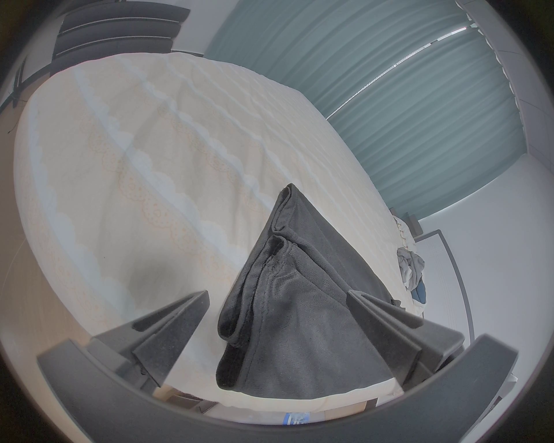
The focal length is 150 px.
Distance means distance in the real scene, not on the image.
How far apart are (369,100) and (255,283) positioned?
1.699 metres

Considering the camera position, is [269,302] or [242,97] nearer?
[269,302]

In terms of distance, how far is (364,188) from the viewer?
0.658m

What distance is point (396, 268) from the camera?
1.759 feet

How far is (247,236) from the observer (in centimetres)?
13.7

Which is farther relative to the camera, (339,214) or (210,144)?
(339,214)

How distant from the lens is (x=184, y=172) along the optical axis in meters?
0.111

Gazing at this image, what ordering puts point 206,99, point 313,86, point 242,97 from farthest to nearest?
point 313,86 > point 242,97 > point 206,99

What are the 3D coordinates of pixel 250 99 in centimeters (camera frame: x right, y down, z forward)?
(-5.5, -26.1, 26.0)

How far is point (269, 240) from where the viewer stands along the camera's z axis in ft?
0.489

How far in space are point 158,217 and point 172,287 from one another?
0.048 meters

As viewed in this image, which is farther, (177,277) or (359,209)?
(359,209)

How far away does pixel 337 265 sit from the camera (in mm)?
199

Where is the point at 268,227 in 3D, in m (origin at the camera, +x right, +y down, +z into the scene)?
(-0.008, 0.006, 0.159)

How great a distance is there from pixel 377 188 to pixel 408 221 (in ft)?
2.133

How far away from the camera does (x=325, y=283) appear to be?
162mm

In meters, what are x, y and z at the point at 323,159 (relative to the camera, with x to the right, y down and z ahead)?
(0.129, -0.171, 0.379)

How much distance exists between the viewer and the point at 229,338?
0.086 metres

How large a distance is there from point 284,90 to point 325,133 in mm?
300

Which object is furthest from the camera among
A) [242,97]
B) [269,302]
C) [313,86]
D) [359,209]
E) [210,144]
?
[313,86]

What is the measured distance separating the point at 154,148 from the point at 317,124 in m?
0.711

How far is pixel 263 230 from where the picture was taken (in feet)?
0.502

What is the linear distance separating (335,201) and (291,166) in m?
0.133
